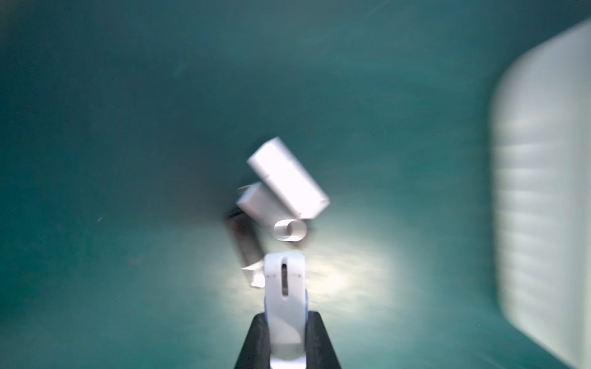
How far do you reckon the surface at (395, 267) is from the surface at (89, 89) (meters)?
0.246
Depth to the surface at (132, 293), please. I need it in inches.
6.0
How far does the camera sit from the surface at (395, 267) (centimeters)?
17.1
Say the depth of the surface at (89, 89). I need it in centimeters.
12.9
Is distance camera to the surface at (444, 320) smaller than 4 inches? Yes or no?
No
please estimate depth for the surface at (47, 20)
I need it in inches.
4.8
